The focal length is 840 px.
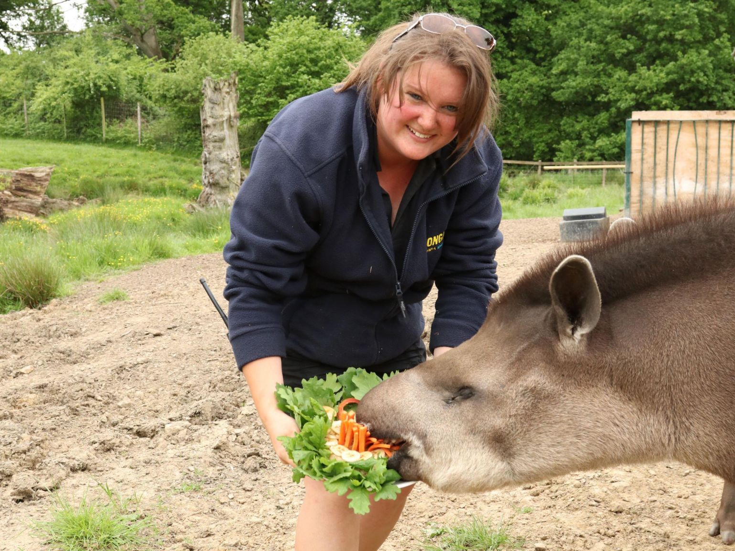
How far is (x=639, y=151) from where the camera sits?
1093cm

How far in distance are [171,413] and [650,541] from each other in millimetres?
2947

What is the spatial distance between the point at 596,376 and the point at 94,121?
30.5 meters

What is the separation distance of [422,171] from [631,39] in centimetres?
2826

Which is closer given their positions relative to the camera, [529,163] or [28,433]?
[28,433]

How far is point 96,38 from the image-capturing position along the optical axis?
37293 mm

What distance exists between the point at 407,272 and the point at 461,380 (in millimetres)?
502

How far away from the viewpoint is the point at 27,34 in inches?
1301

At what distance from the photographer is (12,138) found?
30427mm

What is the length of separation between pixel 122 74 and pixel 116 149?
4332mm

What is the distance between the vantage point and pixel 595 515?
3911mm

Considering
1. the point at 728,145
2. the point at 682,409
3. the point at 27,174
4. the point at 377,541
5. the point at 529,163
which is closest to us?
the point at 682,409

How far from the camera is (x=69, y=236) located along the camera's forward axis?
11.5 metres

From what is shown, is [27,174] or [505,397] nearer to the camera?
[505,397]

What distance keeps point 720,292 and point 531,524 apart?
1816 mm

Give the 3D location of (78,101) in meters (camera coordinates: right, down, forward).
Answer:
(-10.40, -6.25, 29.87)

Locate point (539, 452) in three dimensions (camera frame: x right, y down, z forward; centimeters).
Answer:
(50, 52, 248)

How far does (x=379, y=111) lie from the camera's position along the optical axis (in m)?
2.59

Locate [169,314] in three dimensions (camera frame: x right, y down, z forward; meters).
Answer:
(-1.86, 0.36, 7.83)

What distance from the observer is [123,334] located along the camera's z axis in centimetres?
725

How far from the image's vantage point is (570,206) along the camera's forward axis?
1666 cm

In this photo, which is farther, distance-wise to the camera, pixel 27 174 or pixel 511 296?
pixel 27 174

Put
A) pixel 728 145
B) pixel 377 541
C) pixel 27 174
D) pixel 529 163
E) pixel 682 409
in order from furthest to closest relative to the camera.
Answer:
pixel 529 163, pixel 27 174, pixel 728 145, pixel 377 541, pixel 682 409
